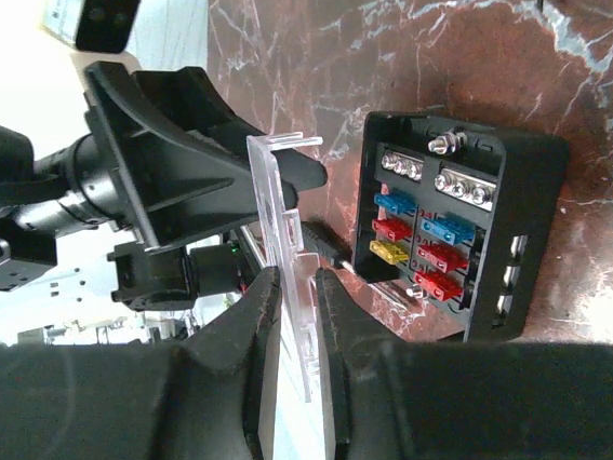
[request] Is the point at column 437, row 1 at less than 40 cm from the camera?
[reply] yep
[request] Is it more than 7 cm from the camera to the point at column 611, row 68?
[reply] yep
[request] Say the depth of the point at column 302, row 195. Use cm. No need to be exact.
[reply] 37
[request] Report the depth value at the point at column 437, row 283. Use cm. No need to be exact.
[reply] 17
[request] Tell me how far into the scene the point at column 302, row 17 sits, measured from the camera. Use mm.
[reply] 325
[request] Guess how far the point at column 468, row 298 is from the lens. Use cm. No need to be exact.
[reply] 17
